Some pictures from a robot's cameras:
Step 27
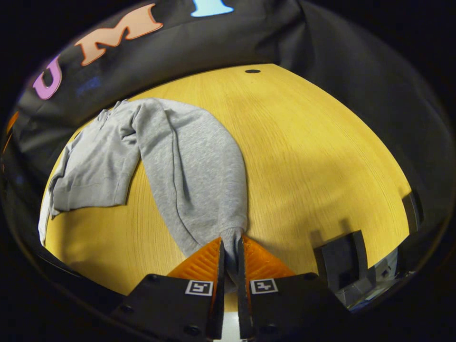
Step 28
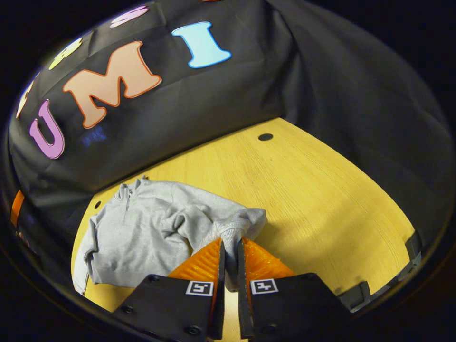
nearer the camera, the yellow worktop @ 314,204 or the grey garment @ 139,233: yellow worktop
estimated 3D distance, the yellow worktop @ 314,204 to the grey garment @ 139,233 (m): 0.426
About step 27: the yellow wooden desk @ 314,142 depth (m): 0.194
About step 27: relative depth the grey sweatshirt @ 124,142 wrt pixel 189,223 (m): 0.108
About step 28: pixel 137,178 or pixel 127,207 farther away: pixel 137,178
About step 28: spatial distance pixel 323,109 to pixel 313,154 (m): 0.421
